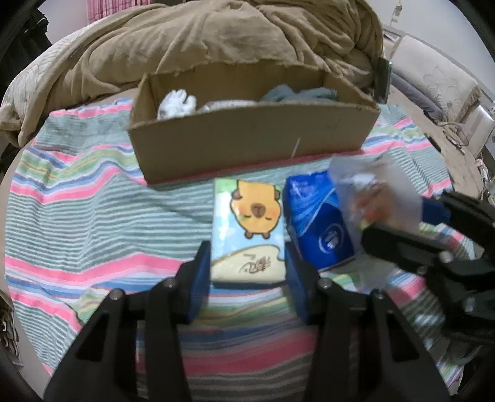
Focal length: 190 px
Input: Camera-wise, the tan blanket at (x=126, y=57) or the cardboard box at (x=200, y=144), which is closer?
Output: The cardboard box
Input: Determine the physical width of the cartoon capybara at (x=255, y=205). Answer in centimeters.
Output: About 3.1 centimeters
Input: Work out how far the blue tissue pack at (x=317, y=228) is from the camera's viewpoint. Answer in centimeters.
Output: About 12.4 centimeters
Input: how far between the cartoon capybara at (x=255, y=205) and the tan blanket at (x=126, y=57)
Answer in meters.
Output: About 0.447 meters
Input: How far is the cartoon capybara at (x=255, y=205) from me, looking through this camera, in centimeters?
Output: About 11.4 centimeters
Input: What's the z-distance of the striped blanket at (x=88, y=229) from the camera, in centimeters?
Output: About 13.0 centimeters
